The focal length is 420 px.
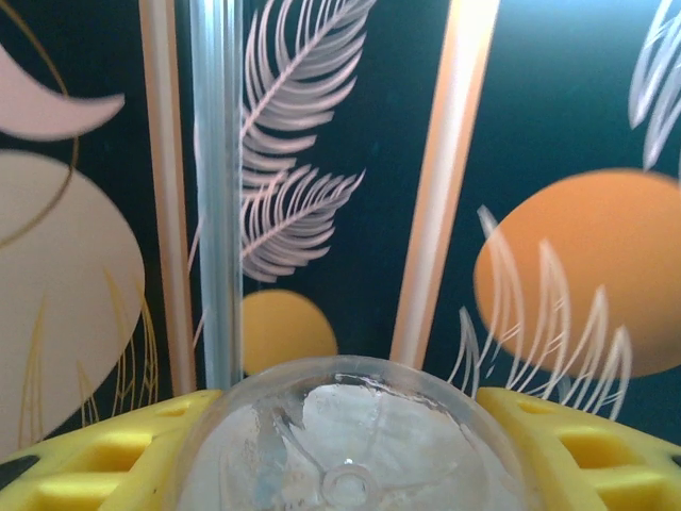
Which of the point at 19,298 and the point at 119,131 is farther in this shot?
the point at 119,131

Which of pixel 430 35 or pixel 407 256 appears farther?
pixel 407 256

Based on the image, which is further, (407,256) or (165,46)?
(407,256)

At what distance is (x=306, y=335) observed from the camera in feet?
1.889

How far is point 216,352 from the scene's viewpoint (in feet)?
1.971

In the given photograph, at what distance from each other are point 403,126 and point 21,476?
42.4cm

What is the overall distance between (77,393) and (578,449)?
0.452m

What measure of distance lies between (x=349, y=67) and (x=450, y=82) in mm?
104

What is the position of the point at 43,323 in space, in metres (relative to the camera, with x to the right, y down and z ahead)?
(-0.249, 0.055, 0.351)

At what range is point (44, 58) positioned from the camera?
30.6 centimetres

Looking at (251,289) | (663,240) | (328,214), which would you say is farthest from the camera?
(251,289)

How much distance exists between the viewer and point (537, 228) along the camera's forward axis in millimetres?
422

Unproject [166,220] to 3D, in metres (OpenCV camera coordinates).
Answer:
(-0.190, -0.041, 0.464)

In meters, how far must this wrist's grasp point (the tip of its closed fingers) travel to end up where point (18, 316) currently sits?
0.348

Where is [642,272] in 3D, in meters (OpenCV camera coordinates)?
(0.294, 0.014, 0.404)

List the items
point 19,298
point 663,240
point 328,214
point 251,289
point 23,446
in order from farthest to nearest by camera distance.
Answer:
point 251,289 → point 328,214 → point 663,240 → point 23,446 → point 19,298

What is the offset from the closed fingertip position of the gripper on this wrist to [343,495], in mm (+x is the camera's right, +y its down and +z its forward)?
(-1, 8, -20)

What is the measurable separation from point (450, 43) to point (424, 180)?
13.2 centimetres

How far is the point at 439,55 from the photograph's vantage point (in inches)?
15.68

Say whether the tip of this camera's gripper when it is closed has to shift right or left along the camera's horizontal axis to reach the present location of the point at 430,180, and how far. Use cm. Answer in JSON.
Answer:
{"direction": "right", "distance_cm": 9.5}

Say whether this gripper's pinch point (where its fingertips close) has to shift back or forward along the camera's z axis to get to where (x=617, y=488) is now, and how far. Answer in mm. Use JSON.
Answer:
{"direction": "back", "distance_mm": 37}

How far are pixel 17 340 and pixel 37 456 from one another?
1.128ft

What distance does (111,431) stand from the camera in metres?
0.071

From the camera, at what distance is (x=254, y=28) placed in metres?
0.449

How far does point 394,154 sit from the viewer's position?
0.446 metres

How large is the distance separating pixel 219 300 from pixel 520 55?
446 mm

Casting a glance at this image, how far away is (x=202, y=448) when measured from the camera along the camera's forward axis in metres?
0.069
